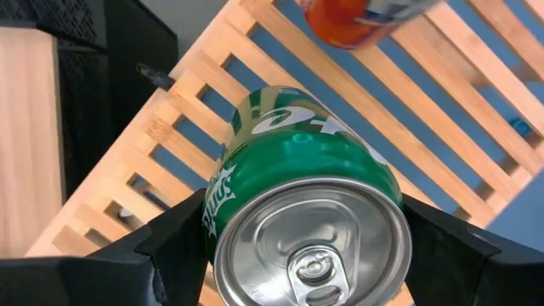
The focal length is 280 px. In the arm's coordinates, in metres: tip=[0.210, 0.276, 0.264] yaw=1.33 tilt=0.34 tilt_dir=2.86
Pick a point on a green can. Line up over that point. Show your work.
Green can: at (306, 212)
Going straight down, the gripper lands at: (300, 203)
Offset right in the image ≈ -0.002 m
Offset up in the image ≈ 0.004 m
Image right, in the arm's axes = (cos(yaw), sin(yaw)) = (cos(1.33), sin(1.33)) = (0.238, 0.971)
Image up, in the arm's axes = (-sin(yaw), cos(yaw)) = (-0.971, 0.238)
Move = offset right · image right + offset up · image up = -0.002 · (0.238, 0.971) + 0.004 · (-0.971, 0.238) = (-0.004, -0.001) m
New position = tip + move = (0.210, 0.276) + (-0.004, -0.001) = (0.206, 0.275) m
Length of the move = √((-0.004)² + (-0.001)²) = 0.004 m
Lined up already (within 0.02 m)? 0.004 < 0.02, so yes
